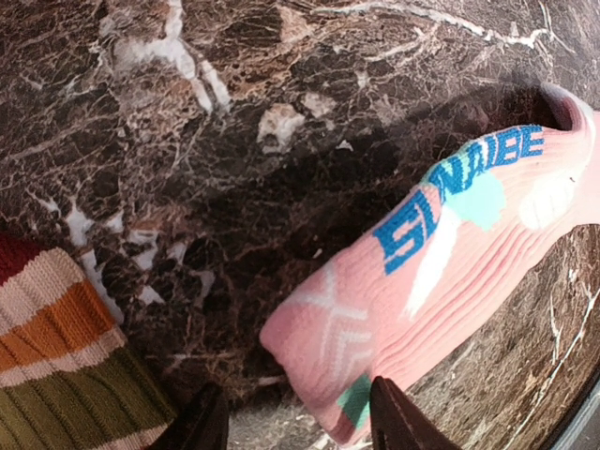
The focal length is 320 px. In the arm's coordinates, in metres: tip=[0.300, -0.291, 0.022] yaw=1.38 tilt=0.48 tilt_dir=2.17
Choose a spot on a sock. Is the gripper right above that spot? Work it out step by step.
Sock: pixel (322, 337)
Going straight down, the gripper lands at: (299, 396)
Error right in the picture ≈ 0.003 m
Error up in the picture ≈ 0.025 m
Picture right, in the arm's axes = (cos(yaw), sin(yaw)) = (cos(1.38), sin(1.38)) = (0.190, 0.982)
Picture up, in the arm's axes = (-sin(yaw), cos(yaw)) = (-0.982, 0.190)
Move = error right × picture right + error up × picture up = 0.003 × (0.190, 0.982) + 0.025 × (-0.982, 0.190) = (-0.024, 0.008) m
Goal = tip + move = (0.300, -0.291) + (-0.024, 0.008) = (0.276, -0.283) m
Distance to move = √((-0.024)² + 0.008²) = 0.025 m
Lined up (within 0.02 m)? 0.025 ≥ 0.02, so no
